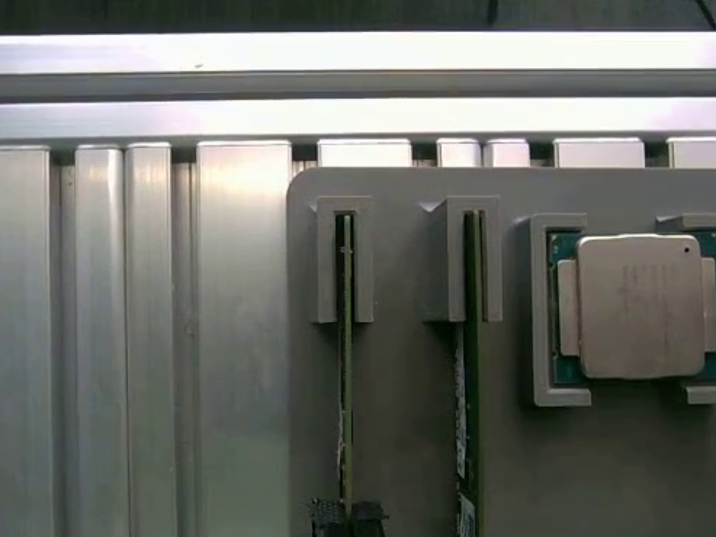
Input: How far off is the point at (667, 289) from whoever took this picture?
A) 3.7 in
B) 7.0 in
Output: B)
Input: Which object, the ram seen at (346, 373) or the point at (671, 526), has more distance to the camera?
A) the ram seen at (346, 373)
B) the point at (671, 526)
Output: B)
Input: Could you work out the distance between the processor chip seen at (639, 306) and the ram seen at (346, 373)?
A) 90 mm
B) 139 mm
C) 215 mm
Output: A)
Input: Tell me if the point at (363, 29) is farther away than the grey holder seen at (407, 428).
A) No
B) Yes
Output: B)
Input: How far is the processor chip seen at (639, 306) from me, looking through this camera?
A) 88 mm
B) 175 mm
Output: B)
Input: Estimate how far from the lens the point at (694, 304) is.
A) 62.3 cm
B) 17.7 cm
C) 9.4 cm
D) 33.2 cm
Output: B)
